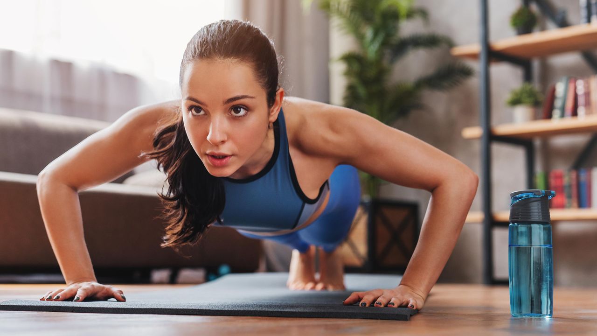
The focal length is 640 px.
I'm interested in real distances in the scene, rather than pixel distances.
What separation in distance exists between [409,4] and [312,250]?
6.93ft

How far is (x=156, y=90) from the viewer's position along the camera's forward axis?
3408mm

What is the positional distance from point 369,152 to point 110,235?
1414 millimetres

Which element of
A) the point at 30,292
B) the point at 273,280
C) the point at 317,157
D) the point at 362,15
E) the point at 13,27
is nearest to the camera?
the point at 317,157

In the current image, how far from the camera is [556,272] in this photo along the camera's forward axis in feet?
10.8

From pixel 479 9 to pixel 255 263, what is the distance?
1722 mm

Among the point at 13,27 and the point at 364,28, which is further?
the point at 364,28

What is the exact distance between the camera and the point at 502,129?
10.1 ft

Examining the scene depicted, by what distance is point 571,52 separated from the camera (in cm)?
327

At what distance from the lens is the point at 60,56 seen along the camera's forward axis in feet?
10.1

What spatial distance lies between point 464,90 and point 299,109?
2.54m

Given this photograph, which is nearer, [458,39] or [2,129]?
[2,129]

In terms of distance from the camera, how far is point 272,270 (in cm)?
374

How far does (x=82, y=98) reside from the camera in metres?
3.19

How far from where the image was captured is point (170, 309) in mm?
1081

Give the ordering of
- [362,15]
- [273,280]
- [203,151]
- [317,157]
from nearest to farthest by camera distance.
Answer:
[203,151] < [317,157] < [273,280] < [362,15]

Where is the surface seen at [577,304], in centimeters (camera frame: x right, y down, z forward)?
(68, 33, 157)

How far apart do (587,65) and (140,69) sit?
2286mm

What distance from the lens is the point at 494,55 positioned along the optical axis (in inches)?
125

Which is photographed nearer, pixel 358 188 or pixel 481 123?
pixel 358 188

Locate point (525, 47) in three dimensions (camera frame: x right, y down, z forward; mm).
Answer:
(1110, -590, 3141)

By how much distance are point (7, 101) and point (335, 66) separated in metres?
2.03

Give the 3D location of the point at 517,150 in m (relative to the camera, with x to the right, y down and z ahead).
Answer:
(1.19, -0.09, 3.49)
